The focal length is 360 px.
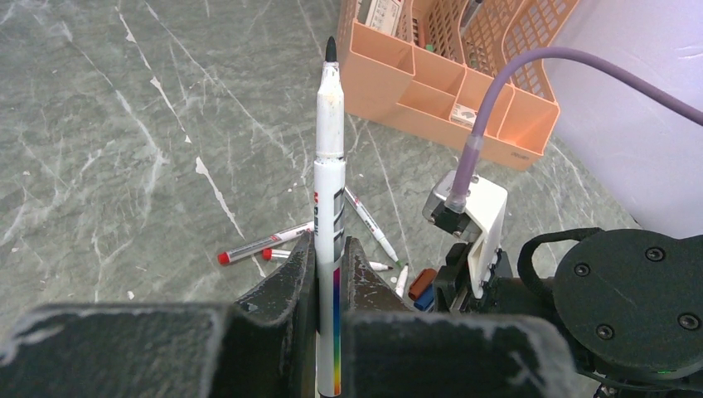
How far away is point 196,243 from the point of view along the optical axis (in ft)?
1.05

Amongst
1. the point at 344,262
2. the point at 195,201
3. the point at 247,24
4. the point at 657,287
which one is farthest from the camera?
the point at 247,24

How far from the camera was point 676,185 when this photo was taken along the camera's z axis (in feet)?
1.94

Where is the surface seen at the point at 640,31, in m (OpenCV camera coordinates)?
(0.459, -0.269, 0.560)

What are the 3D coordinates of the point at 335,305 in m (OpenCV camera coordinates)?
(-0.003, 0.023, 0.078)

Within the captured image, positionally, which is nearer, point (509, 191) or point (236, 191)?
point (236, 191)

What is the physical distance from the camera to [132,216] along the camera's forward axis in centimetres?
31.1

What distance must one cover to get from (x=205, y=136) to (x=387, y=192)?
215mm

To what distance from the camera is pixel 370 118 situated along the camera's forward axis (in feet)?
1.59

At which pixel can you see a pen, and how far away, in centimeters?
(329, 166), 10.7 centimeters

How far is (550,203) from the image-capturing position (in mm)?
542

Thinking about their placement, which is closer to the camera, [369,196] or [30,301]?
[30,301]

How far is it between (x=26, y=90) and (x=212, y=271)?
0.25 metres

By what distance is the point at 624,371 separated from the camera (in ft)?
0.48

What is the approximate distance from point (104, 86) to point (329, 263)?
38.0 centimetres

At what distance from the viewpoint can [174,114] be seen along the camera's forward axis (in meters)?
0.38

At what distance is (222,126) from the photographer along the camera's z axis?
395mm

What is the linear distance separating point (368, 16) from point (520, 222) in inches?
14.27
